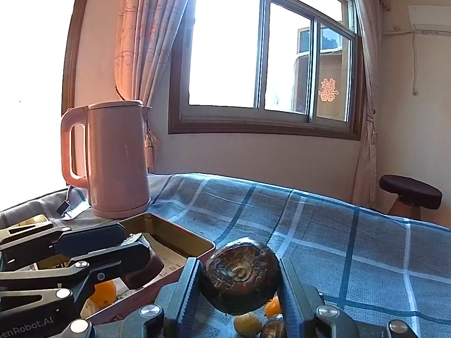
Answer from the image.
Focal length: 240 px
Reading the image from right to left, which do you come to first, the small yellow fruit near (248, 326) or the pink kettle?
the small yellow fruit
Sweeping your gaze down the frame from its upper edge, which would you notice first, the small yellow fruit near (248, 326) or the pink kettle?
the pink kettle
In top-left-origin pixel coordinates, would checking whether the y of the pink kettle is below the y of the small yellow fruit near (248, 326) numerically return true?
yes
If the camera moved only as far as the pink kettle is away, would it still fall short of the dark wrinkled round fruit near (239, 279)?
no
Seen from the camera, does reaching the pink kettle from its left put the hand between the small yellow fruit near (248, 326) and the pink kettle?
no
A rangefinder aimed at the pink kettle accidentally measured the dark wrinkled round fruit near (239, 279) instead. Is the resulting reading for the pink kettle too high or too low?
too low
